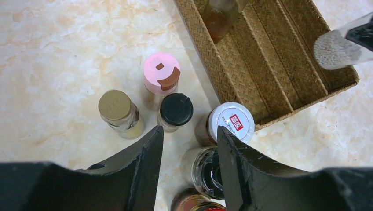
Measured left/right from the fingertips, the dark bottle at [206, 169] sits 2.0 centimeters to the right.
Relative to the camera, the dark bottle at [206, 169] sits at a depth of 21.4 centimeters.
